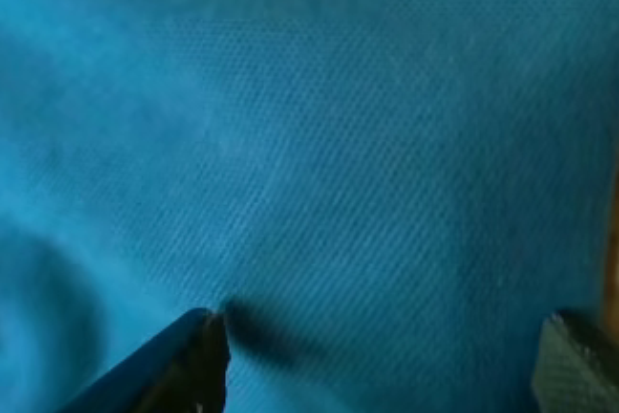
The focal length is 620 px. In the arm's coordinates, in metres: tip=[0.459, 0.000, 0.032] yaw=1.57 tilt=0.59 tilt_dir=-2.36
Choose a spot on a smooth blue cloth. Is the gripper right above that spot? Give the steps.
Smooth blue cloth: at (253, 62)
Where the gripper would land: (418, 312)
Offset right in the picture ≈ -0.035 m
Offset up in the picture ≈ 0.045 m
Picture right, in the arm's axes = (cos(yaw), sin(yaw)) = (cos(1.57), sin(1.57)) = (0.001, 1.000)
Picture up, in the arm's axes = (-sin(yaw), cos(yaw)) = (-1.000, 0.001)
Move = offset right × picture right + offset up × picture up = -0.035 × (0.001, 1.000) + 0.045 × (-1.000, 0.001) = (-0.045, -0.035) m
Target = tip + move = (0.459, 0.000) + (-0.045, -0.035) = (0.414, -0.035) m
Distance to move = √((-0.045)² + (-0.035)²) = 0.057 m
Lined up (within 0.02 m)? 0.057 ≥ 0.02, so no
